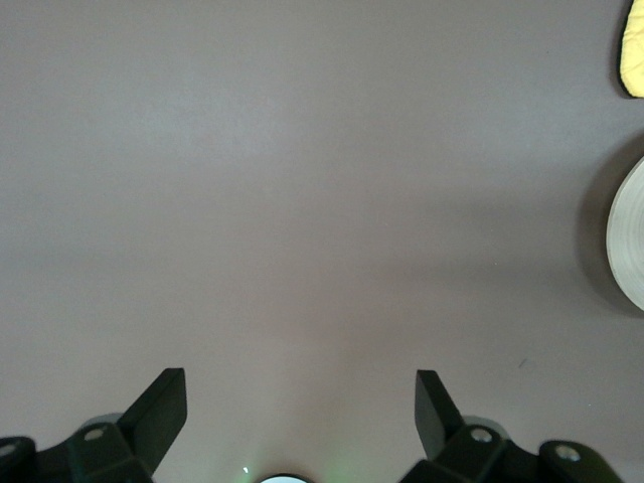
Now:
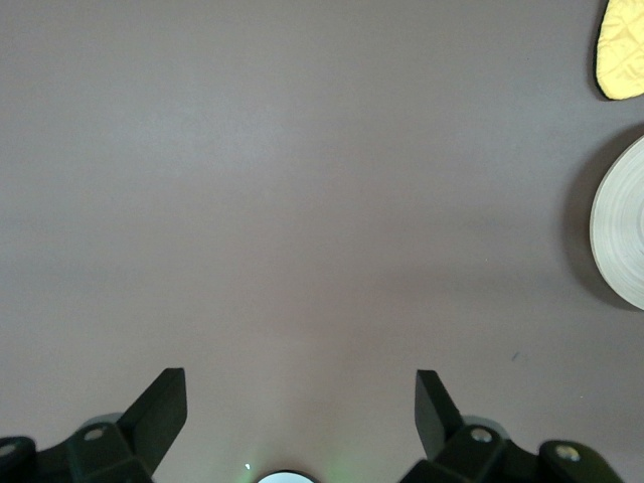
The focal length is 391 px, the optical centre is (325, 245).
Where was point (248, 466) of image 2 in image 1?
[246, 469]
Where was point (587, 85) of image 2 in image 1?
[609, 81]
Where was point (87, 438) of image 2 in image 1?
on the gripper
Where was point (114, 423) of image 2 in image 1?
on the gripper
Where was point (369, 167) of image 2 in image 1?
[376, 165]
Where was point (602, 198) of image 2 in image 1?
[621, 202]
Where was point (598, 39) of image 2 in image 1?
[623, 32]
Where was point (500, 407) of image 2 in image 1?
[505, 413]
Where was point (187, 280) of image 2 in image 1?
[184, 280]
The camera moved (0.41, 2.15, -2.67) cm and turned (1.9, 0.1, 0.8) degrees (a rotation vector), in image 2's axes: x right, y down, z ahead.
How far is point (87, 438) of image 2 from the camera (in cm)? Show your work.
Same point in image 1: it moves with the camera, so can't triangulate
Depth by eye ≈ 10.4 cm
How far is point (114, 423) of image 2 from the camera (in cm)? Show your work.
Same point in image 1: it moves with the camera, so can't triangulate
Depth by eye ≈ 11.4 cm
